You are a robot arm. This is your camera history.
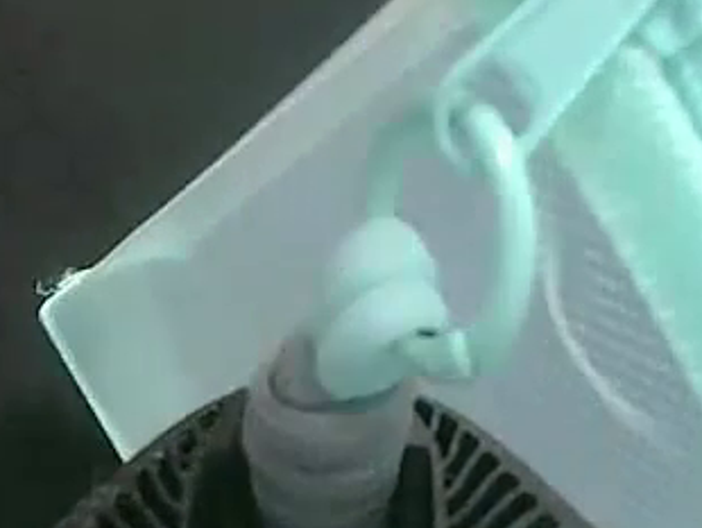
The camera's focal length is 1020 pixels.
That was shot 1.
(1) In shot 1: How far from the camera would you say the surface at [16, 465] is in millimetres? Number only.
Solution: 247
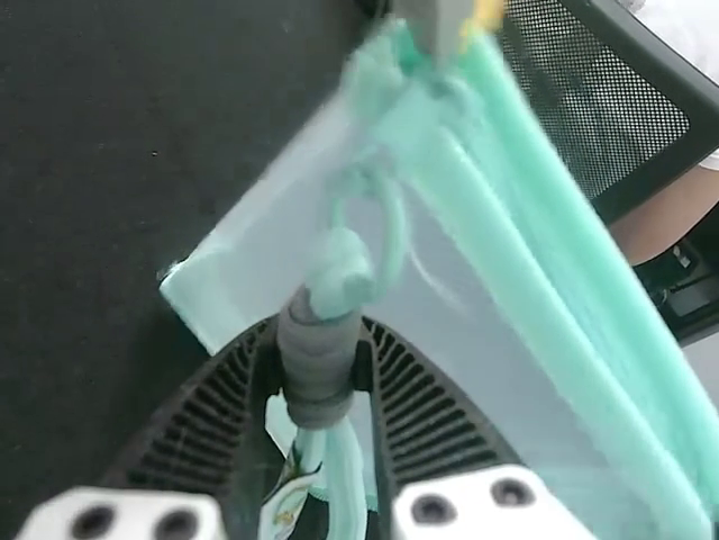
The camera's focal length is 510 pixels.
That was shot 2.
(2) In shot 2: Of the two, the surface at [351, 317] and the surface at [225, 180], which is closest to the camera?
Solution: surface at [351, 317]
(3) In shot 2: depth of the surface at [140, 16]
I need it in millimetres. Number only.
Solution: 336
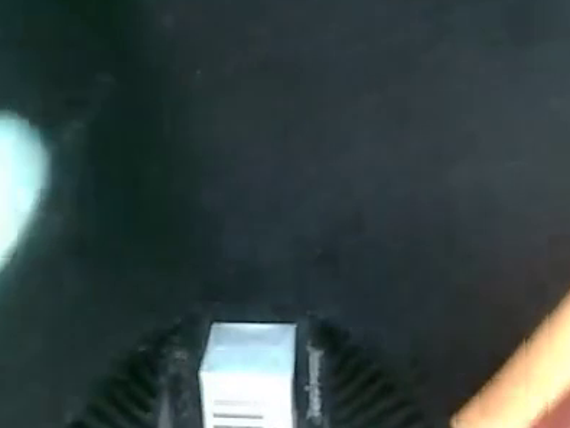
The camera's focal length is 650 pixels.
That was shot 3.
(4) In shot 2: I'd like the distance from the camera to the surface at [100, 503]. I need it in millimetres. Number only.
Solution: 74
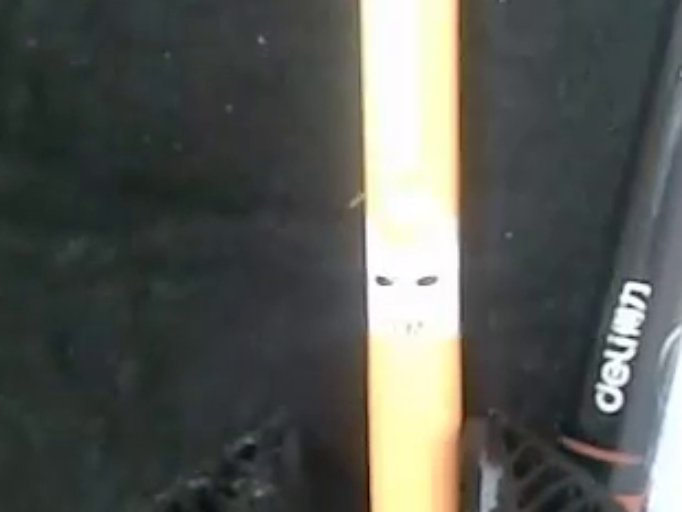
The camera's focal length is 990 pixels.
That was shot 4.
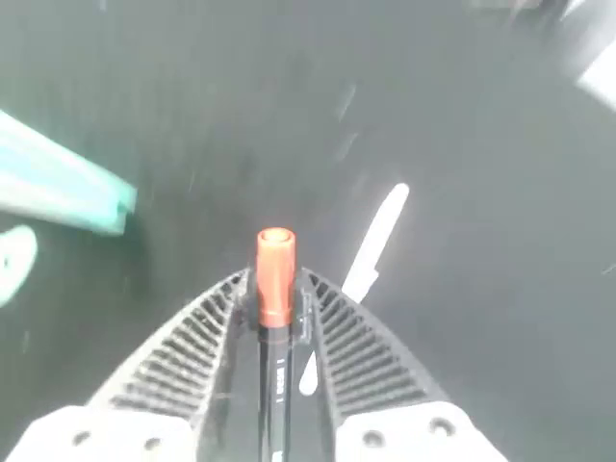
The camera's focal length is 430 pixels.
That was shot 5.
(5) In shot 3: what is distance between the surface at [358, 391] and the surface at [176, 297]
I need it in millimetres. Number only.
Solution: 43
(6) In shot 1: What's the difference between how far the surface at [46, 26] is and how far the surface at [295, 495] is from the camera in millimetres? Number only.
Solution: 209
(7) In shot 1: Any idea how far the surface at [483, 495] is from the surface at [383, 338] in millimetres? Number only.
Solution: 20
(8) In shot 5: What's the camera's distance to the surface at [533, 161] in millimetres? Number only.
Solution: 366
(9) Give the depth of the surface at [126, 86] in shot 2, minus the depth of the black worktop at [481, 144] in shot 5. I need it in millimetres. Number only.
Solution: -54
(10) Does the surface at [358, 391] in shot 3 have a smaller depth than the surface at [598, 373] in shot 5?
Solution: Yes
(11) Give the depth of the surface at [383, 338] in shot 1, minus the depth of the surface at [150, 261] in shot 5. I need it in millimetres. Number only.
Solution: -162
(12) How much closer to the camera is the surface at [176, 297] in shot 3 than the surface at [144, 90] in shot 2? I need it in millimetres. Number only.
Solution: 177
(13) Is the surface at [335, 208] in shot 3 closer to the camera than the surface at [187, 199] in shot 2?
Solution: Yes
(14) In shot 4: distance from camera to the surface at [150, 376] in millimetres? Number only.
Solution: 134
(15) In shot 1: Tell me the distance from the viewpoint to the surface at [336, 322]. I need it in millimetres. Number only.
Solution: 111
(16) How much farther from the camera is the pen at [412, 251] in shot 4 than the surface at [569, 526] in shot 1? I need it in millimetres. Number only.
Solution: 21
